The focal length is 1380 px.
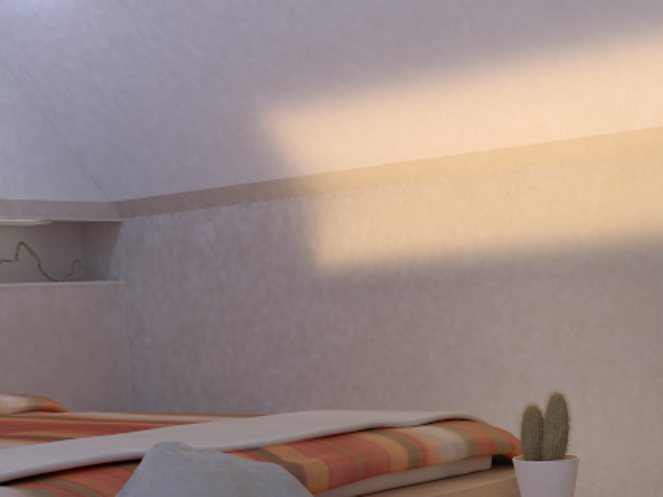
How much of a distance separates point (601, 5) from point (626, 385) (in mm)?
1258

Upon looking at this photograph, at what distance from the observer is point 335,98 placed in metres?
5.12

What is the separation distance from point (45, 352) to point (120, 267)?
600 millimetres

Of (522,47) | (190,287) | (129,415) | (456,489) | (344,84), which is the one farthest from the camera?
(190,287)

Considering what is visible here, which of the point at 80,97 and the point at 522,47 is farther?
the point at 80,97

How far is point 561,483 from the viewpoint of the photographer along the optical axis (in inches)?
114

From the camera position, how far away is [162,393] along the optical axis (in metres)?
6.17

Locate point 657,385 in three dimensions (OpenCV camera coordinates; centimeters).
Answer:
(108, 45, 456)

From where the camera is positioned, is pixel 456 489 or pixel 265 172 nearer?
pixel 456 489

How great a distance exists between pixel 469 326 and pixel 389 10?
1.18 meters

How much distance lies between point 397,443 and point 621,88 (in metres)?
1.81

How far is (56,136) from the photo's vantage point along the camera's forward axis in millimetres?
6101

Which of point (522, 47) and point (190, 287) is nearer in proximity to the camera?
point (522, 47)

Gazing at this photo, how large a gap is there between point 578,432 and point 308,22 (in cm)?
170

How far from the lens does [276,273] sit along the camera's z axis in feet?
18.7

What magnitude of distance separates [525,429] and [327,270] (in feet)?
8.55

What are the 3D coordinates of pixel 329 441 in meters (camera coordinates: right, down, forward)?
(-0.01, 0.43, 3.05)

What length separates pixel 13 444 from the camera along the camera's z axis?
3245 millimetres

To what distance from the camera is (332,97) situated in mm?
5116

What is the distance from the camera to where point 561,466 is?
2.90m

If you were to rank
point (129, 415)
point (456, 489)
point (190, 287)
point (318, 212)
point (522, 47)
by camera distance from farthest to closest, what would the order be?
point (190, 287), point (318, 212), point (522, 47), point (129, 415), point (456, 489)

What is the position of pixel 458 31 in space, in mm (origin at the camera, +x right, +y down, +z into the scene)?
(415, -703, 4616)

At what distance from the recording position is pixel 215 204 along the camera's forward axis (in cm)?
593
